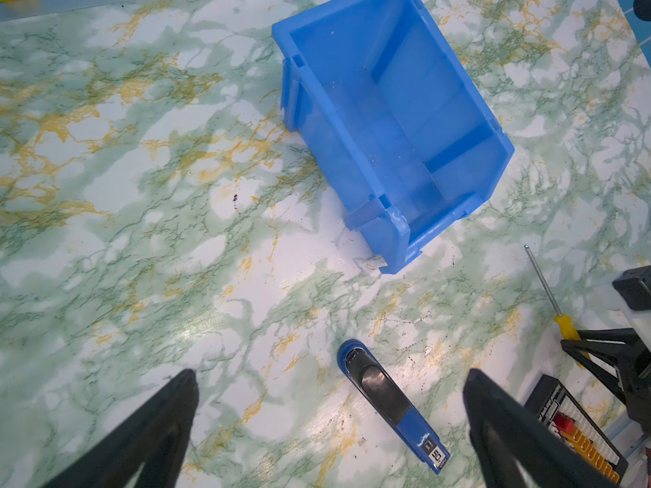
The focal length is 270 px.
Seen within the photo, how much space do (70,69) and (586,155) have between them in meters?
0.707

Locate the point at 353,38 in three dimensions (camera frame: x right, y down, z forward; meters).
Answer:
(0.030, -0.209, 0.284)

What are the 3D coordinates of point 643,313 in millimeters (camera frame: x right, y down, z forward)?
(312, 64, 269)

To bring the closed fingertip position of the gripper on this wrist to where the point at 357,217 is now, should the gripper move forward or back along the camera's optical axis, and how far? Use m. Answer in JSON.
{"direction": "forward", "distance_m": 0.180}

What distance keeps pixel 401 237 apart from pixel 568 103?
1.457 ft

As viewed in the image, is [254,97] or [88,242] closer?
[88,242]

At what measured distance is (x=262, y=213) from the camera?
31.2 cm

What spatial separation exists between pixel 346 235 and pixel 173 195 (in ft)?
0.648

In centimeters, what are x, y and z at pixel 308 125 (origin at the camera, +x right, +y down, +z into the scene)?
(-1.7, -12.0, 28.5)

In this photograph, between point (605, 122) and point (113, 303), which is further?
point (605, 122)

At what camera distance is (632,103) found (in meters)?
0.465

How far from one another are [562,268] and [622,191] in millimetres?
185

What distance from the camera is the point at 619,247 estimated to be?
42.4cm

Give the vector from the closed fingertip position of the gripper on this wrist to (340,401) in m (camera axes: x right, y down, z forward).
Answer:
(0.018, 0.117, 0.217)

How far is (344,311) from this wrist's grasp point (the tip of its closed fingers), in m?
0.229

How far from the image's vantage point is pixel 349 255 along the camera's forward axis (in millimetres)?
330

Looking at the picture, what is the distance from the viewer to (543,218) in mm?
397

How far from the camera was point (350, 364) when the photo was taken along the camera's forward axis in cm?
28.8

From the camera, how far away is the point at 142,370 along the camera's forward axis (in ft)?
0.905

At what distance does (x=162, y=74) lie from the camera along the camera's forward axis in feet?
0.985

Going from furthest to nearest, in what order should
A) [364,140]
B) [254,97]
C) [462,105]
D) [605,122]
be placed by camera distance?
[605,122] → [364,140] → [254,97] → [462,105]

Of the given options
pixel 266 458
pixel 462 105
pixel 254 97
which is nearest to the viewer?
pixel 462 105

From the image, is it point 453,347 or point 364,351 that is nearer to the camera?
point 364,351

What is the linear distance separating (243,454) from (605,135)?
0.679 m

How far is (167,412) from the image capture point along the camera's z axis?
0.085 meters

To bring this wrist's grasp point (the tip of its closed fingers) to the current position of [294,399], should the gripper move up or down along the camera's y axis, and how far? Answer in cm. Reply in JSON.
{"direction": "down", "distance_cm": 11.0}

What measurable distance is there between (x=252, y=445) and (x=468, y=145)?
1.218 ft
